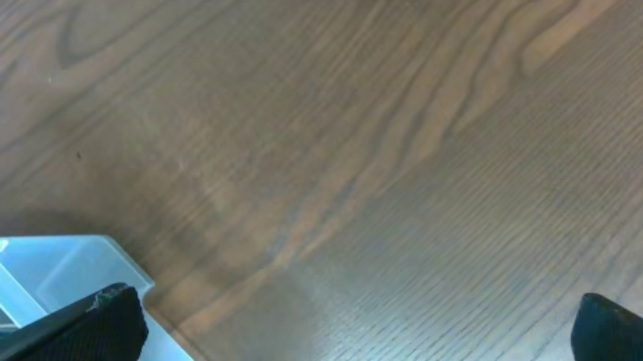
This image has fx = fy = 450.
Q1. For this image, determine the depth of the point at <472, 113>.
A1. About 330 mm

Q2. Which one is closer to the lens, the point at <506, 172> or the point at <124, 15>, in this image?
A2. The point at <506, 172>

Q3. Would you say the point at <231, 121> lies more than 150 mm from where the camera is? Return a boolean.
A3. True

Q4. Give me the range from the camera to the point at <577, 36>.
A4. About 315 mm

